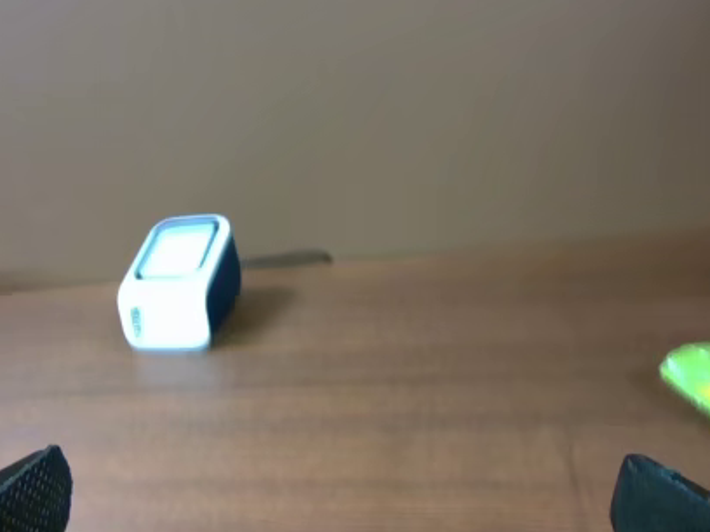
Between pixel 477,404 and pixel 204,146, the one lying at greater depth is pixel 204,146.
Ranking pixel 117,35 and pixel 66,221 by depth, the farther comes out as pixel 66,221.
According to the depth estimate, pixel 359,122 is 57.0 cm from the camera.
